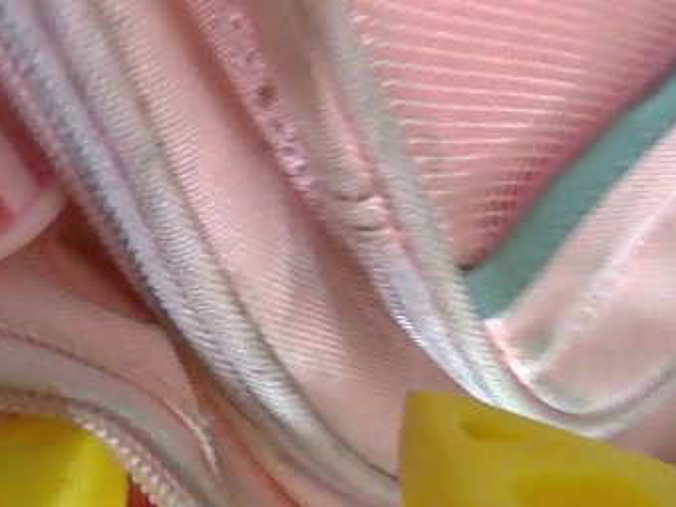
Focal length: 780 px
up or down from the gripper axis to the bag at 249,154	up
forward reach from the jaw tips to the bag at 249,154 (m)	0.012
